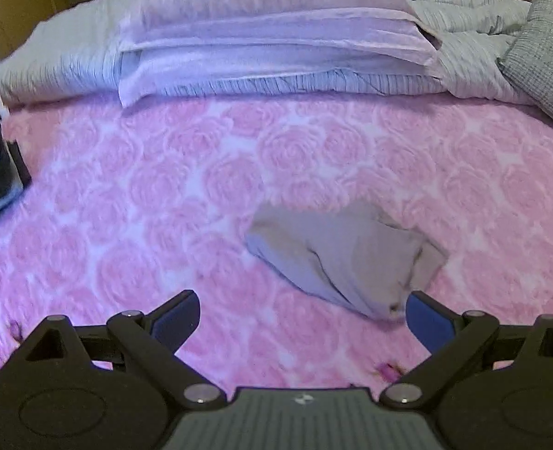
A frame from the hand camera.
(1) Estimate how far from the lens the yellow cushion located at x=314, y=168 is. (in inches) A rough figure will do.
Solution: This photo doesn't show any yellow cushion.
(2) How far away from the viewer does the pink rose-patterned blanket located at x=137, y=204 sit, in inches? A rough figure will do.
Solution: ~25 in
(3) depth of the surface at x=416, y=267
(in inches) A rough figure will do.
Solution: ~20 in
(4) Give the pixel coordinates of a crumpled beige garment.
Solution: x=345, y=259
